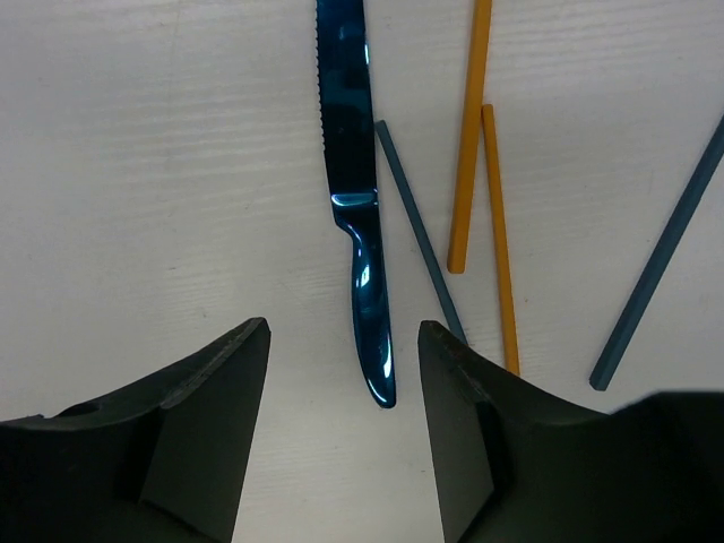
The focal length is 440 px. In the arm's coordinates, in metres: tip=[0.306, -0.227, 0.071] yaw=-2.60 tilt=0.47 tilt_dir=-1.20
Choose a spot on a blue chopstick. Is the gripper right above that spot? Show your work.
Blue chopstick: pixel (631, 313)
Spot straight below the gripper: (335, 269)
Error right in the image ≈ 0.140 m
Error up in the image ≈ -0.025 m
Image right, in the arm's axes = (cos(yaw), sin(yaw)) = (cos(-2.60), sin(-2.60)) = (-0.857, -0.516)
Image up, in the arm's axes = (-sin(yaw), cos(yaw)) = (0.516, -0.857)
Move = error right * image right + error up * image up = 0.140 * (-0.857, -0.516) + (-0.025) * (0.516, -0.857) = (-0.133, -0.051) m
Goal = tip + move = (0.306, -0.227) + (-0.133, -0.051) = (0.173, -0.278) m
Length of the move = sqrt((-0.133)^2 + (-0.051)^2) = 0.142 m
Lined up (within 0.02 m)? 0.142 >= 0.02, so no
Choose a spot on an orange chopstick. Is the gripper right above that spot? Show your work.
Orange chopstick: pixel (489, 119)
Spot straight below the gripper: (335, 269)
Error right in the image ≈ 0.060 m
Error up in the image ≈ 0.063 m
Image right, in the arm's axes = (cos(yaw), sin(yaw)) = (cos(-2.60), sin(-2.60)) = (-0.857, -0.516)
Image up, in the arm's axes = (-sin(yaw), cos(yaw)) = (0.516, -0.857)
Move = error right * image right + error up * image up = 0.060 * (-0.857, -0.516) + 0.063 * (0.516, -0.857) = (-0.019, -0.085) m
Goal = tip + move = (0.306, -0.227) + (-0.019, -0.085) = (0.287, -0.312) m
Length of the move = sqrt((-0.019)^2 + (-0.085)^2) = 0.087 m
Lined up (within 0.02 m)? 0.087 >= 0.02, so no
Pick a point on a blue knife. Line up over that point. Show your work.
Blue knife: pixel (343, 53)
Spot straight below the gripper: (335, 269)
Error right in the image ≈ 0.004 m
Error up in the image ≈ 0.085 m
Image right, in the arm's axes = (cos(yaw), sin(yaw)) = (cos(-2.60), sin(-2.60)) = (-0.857, -0.516)
Image up, in the arm's axes = (-sin(yaw), cos(yaw)) = (0.516, -0.857)
Move = error right * image right + error up * image up = 0.004 * (-0.857, -0.516) + 0.085 * (0.516, -0.857) = (0.040, -0.075) m
Goal = tip + move = (0.306, -0.227) + (0.040, -0.075) = (0.346, -0.302) m
Length of the move = sqrt(0.040^2 + (-0.075)^2) = 0.085 m
Already lined up (within 0.02 m)? 0.085 >= 0.02, so no
